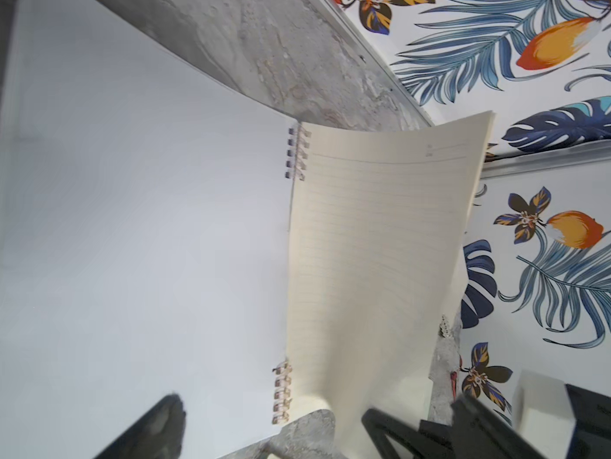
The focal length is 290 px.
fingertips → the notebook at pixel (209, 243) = 15.3 cm
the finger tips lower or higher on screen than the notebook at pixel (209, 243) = lower
